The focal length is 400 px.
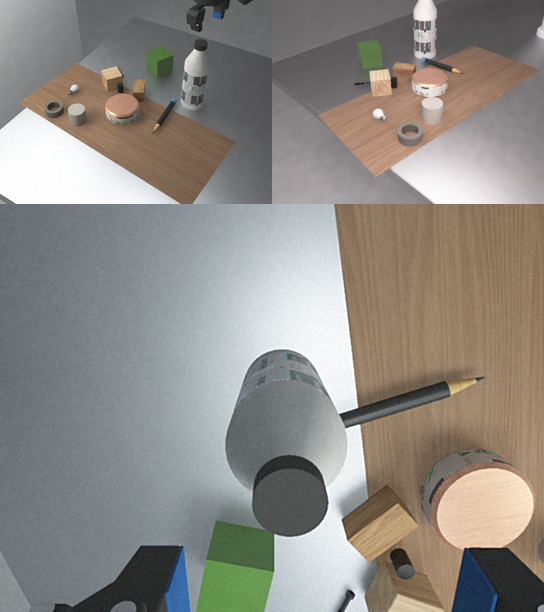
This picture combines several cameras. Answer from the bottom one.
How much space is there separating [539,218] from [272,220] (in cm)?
19.6

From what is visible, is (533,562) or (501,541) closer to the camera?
(501,541)

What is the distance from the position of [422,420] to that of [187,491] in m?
0.216

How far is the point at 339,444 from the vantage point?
199mm

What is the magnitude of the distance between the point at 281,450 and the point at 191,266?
19.6 cm

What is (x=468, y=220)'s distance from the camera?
0.298 metres

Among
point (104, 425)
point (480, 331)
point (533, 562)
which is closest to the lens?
point (480, 331)

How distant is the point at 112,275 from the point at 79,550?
10.09 inches

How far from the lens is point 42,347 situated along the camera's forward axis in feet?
1.075

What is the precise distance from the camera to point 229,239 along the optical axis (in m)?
0.303

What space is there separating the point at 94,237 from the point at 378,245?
214mm

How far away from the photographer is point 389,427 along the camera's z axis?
1.132ft

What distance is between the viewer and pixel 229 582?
32.6 centimetres

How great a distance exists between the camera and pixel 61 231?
0.302 meters

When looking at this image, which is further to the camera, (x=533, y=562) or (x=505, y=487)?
(x=533, y=562)

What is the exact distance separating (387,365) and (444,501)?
11.9cm

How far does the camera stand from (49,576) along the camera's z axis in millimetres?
393

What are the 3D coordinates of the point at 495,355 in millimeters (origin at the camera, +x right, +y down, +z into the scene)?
(181, -42, 327)

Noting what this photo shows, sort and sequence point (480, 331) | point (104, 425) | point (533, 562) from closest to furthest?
point (480, 331)
point (104, 425)
point (533, 562)

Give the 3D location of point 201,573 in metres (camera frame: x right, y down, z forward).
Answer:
(-0.068, 0.160, 0.390)

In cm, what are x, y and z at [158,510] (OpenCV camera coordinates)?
(-10.4, 9.3, 37.0)

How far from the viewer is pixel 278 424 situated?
0.605 feet
